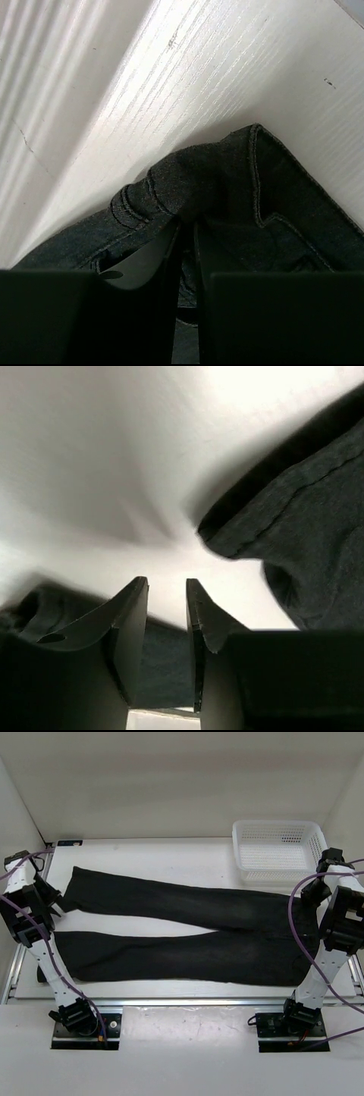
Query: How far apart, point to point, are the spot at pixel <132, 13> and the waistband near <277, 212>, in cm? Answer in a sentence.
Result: Taking depth into account, the spot at pixel <132, 13> and the waistband near <277, 212> are 11.2 centimetres apart.
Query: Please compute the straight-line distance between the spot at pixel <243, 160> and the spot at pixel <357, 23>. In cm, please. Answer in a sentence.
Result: The Euclidean distance from the spot at pixel <243, 160> to the spot at pixel <357, 23> measures 7.0 centimetres.
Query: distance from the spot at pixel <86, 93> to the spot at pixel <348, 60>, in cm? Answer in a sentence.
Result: The distance from the spot at pixel <86, 93> to the spot at pixel <348, 60> is 11.8 centimetres.
